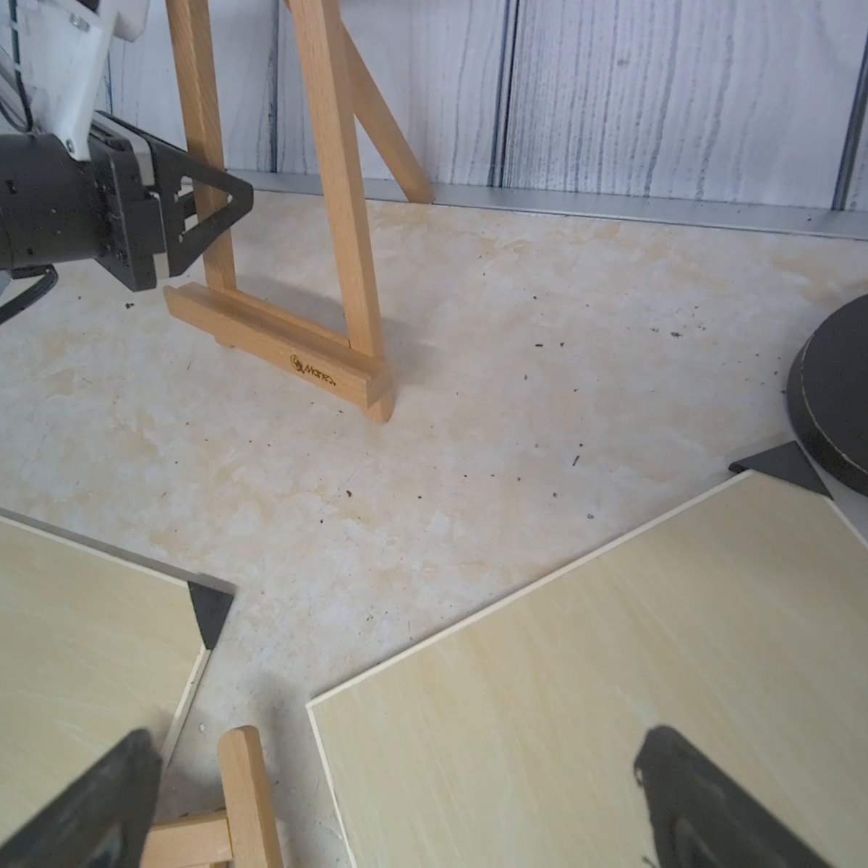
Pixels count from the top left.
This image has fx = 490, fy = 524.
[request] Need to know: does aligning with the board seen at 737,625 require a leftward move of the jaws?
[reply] no
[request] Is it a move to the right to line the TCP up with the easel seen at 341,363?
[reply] no
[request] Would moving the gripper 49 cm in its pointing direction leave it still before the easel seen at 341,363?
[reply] no
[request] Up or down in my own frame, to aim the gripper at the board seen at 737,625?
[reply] down
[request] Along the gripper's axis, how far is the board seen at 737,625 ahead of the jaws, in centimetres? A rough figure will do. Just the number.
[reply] 12
